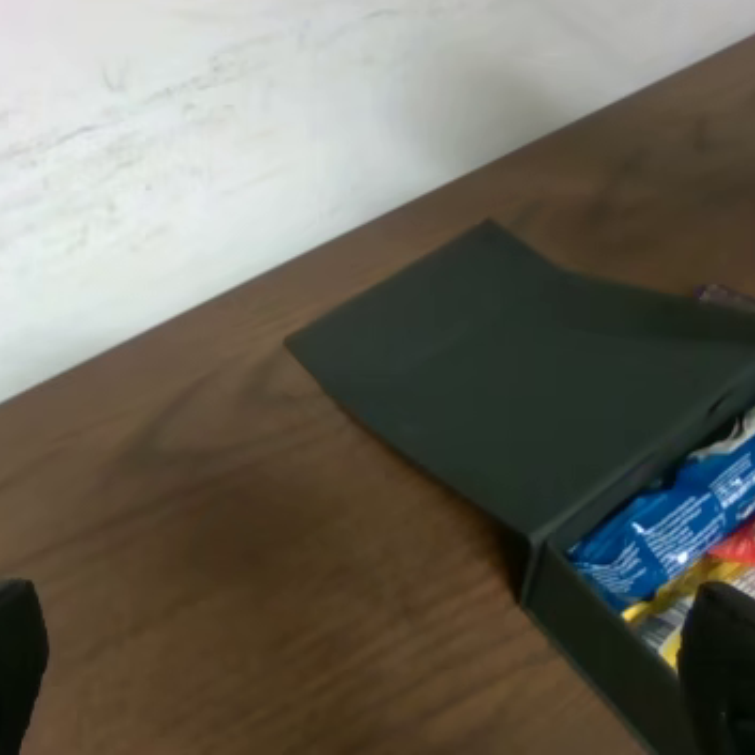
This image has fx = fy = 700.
I need to move sideways to line up with the blue packet near (672, 522), and the move is 159 millimetres to the right.
